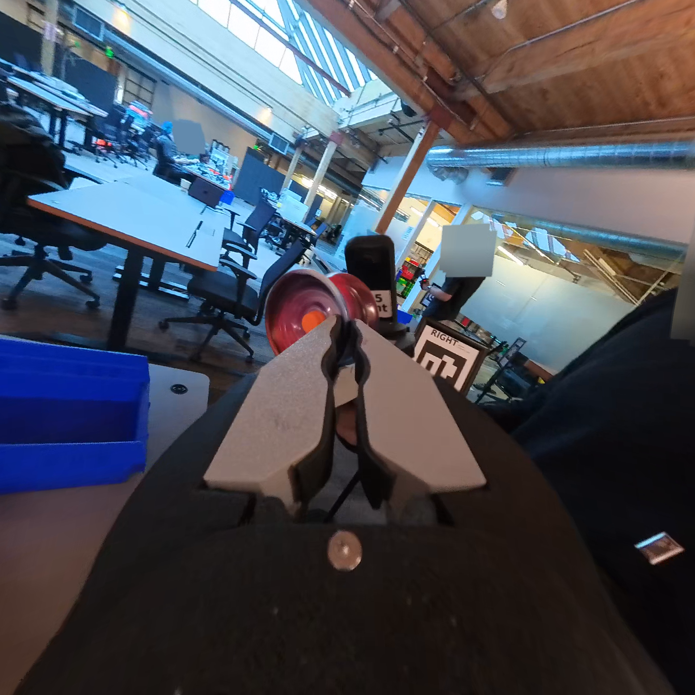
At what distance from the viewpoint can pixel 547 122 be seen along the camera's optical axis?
12.219 ft

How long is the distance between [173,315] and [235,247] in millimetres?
758

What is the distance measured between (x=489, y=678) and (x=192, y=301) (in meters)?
3.04

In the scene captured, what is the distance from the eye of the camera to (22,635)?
29.1 cm

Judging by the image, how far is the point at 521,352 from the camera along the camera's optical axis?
3.51 m

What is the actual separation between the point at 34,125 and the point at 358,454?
249.4 cm

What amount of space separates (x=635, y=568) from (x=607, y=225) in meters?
4.10

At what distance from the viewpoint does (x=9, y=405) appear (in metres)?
0.47

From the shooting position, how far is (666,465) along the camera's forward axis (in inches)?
7.07

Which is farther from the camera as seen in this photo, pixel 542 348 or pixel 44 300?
pixel 542 348

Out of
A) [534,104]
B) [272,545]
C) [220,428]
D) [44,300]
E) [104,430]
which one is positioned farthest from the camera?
[534,104]

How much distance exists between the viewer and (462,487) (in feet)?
0.21

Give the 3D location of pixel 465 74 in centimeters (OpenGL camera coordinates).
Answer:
(121.2, 280.0, -298.9)

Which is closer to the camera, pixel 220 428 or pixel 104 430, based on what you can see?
pixel 220 428

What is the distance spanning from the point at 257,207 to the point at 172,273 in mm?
1435

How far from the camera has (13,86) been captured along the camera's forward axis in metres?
3.90

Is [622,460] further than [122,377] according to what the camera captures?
No

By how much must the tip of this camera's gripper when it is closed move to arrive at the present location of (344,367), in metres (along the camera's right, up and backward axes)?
(-0.002, -0.027, -0.020)

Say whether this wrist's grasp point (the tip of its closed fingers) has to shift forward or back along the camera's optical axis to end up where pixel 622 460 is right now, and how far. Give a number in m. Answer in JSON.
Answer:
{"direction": "forward", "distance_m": 0.041}

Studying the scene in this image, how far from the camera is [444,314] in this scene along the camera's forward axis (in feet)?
9.18

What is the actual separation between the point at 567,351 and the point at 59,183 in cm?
428.0

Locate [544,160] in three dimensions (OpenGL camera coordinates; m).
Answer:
(1.908, 1.813, -2.828)

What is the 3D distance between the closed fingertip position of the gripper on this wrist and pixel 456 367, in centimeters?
89.2

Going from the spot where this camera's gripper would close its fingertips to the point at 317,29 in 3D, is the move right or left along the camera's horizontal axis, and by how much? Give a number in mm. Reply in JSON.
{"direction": "left", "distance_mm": 482}

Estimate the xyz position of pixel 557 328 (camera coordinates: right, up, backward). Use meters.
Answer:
(2.329, 0.210, -3.226)

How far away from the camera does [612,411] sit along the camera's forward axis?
8.30 inches

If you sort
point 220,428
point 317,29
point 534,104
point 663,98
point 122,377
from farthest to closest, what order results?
1. point 317,29
2. point 534,104
3. point 663,98
4. point 122,377
5. point 220,428
